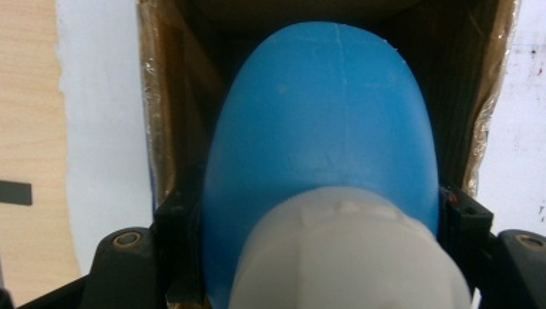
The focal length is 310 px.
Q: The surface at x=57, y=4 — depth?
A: 9.4 inches
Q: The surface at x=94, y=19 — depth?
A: 9.4 inches
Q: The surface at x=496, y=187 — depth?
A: 10.5 inches
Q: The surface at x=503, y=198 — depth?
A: 10.5 inches
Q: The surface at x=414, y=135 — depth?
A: 2.8 inches
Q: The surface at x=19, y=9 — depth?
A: 9.8 inches
